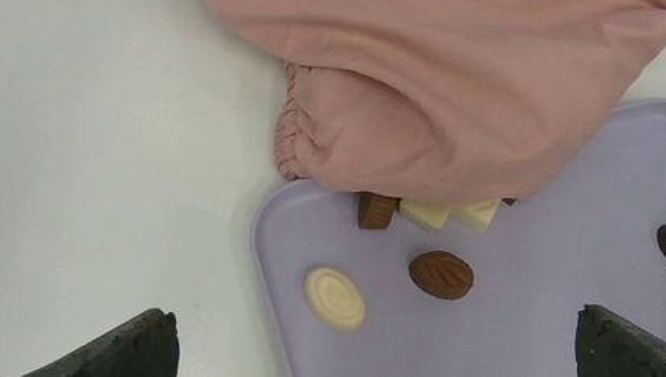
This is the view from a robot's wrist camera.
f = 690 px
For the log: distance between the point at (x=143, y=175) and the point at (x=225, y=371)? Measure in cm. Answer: I get 11.7 centimetres.
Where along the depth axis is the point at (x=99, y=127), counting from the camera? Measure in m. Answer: Looks like 0.393 metres.
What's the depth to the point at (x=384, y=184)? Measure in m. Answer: Depth: 0.353 metres.
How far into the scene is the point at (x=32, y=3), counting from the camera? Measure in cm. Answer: It's roughly 41.5 centimetres from the lens.
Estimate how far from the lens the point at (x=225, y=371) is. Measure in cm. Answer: 35.3 centimetres or so.
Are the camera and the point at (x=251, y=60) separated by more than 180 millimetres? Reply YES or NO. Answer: YES
